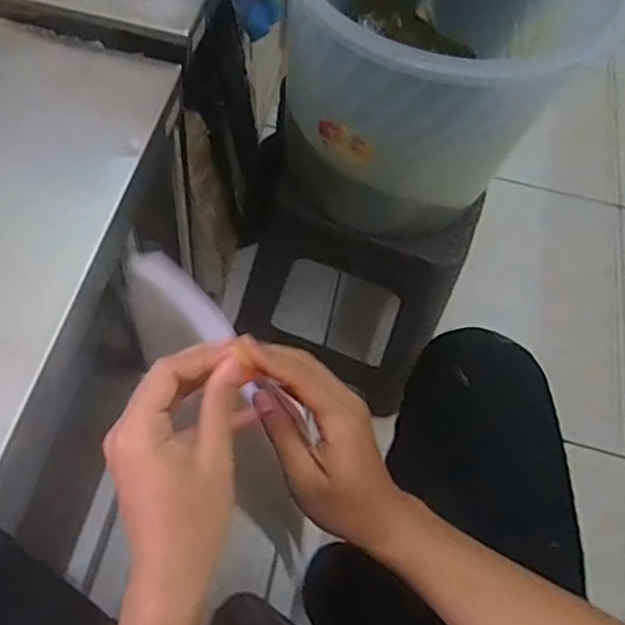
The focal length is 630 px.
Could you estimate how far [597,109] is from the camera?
5.290ft

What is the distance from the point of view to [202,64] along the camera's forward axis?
0.766 meters

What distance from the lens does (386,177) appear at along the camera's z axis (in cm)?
77.3

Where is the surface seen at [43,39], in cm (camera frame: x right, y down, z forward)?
(-24.8, -25.2, 53.3)

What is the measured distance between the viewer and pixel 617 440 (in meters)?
1.288

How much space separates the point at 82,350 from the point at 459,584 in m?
0.314

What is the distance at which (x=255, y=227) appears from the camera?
102.4 cm

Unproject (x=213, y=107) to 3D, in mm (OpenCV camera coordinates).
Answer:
(-134, -276, 809)

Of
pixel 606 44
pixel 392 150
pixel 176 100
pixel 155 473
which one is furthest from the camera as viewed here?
pixel 606 44

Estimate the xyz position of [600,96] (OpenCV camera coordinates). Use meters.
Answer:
(0.702, -0.540, 1.587)

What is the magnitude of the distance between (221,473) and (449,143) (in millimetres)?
525

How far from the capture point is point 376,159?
72.0 centimetres

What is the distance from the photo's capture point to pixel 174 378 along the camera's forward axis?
372mm

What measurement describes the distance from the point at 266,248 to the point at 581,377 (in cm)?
69.7

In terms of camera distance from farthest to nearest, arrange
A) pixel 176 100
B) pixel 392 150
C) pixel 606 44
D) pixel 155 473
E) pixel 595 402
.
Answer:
pixel 606 44
pixel 595 402
pixel 392 150
pixel 176 100
pixel 155 473

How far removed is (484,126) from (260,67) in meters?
0.530

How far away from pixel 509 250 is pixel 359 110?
795 millimetres

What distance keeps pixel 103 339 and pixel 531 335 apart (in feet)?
3.334

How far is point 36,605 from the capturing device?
0.438 meters

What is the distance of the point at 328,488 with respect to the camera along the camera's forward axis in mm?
423

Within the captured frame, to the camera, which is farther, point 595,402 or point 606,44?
point 606,44

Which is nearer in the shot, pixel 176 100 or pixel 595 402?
pixel 176 100

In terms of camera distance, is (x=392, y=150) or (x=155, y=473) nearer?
(x=155, y=473)
